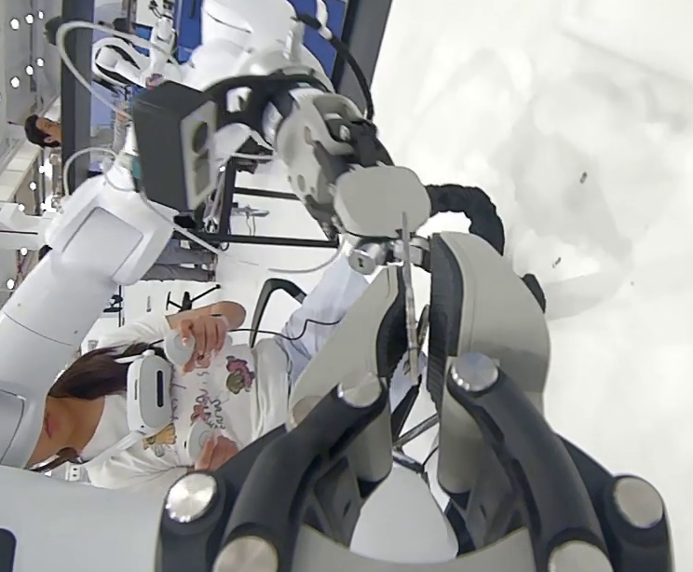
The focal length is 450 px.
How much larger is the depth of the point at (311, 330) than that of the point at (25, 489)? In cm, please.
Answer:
approx. 65.7cm
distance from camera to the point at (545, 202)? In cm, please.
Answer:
approx. 41.1cm
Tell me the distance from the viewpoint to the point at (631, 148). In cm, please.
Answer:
approx. 32.5cm
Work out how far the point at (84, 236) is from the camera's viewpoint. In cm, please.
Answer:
approx. 55.5cm
